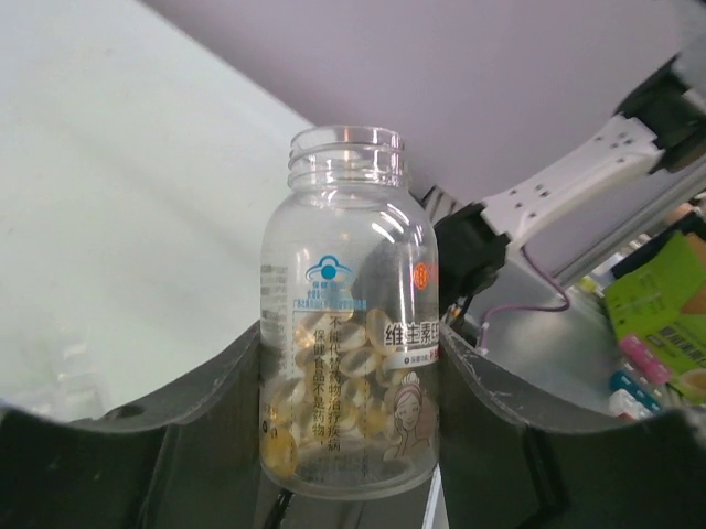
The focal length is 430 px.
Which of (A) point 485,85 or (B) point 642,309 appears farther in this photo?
(B) point 642,309

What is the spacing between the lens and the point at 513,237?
0.45 m

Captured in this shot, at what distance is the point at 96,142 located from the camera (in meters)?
0.48

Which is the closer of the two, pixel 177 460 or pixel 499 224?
pixel 177 460

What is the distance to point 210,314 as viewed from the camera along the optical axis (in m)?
0.41

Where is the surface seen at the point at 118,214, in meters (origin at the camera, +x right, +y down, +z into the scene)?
(-0.240, -0.054, 0.432)

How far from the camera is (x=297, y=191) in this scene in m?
0.12

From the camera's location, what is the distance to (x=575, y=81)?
64.6cm

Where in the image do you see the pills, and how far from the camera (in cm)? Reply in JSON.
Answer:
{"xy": [338, 380], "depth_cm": 10.3}

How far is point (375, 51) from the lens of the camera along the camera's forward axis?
0.72 metres

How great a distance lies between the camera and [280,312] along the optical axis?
110mm

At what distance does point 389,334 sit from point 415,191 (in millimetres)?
754

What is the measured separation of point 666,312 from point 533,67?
45.4 centimetres

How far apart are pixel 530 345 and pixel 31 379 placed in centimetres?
59.8

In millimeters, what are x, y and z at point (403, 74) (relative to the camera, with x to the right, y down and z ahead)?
(78, -327, 723)

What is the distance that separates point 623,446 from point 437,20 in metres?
0.74

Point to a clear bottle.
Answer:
(348, 331)

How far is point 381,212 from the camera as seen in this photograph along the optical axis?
11.2 cm

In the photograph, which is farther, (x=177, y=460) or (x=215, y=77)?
(x=215, y=77)
